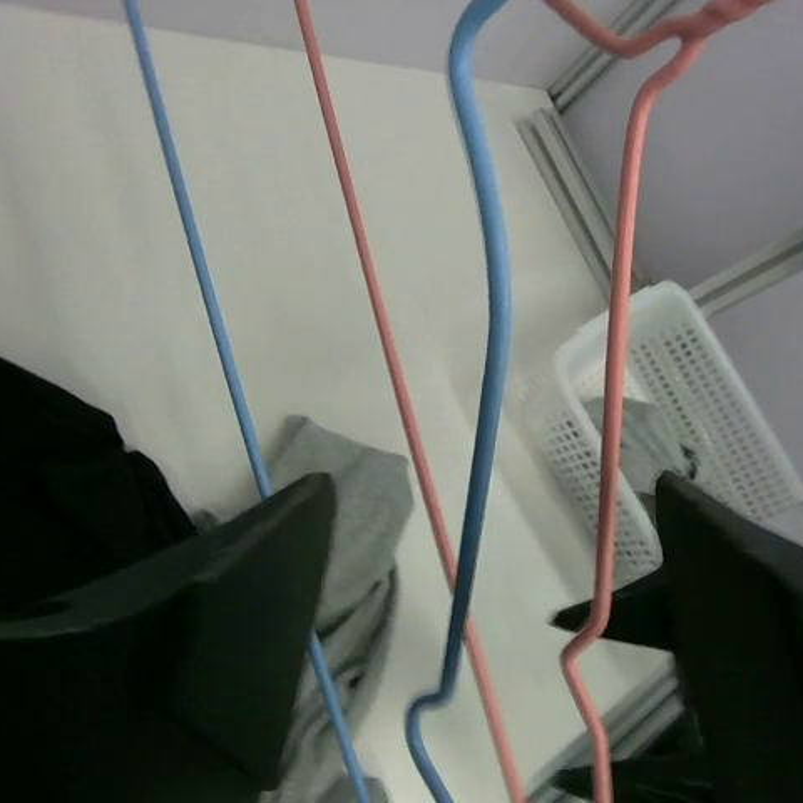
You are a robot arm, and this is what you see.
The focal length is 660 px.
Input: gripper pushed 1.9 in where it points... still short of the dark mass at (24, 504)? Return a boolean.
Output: True
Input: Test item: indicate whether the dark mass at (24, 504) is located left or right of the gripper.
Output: Left
